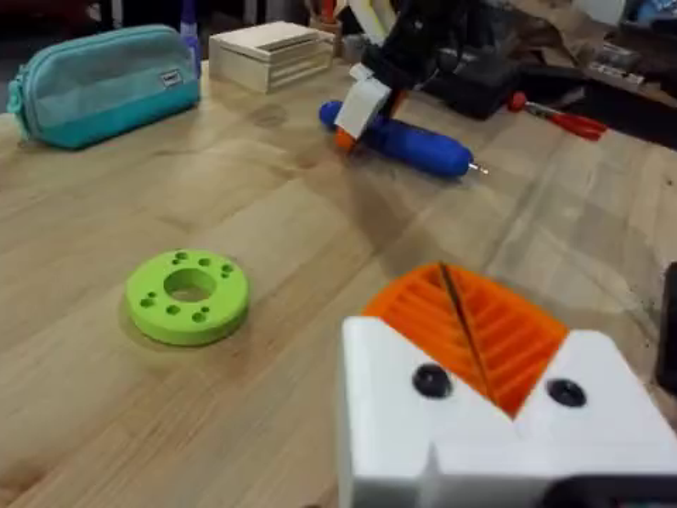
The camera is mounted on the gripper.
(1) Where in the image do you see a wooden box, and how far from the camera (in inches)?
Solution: column 272, row 55, 28.9 inches
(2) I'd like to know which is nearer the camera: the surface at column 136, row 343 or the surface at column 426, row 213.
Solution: surface at column 136, row 343
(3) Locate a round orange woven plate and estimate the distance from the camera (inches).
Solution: No round orange woven plate visible.
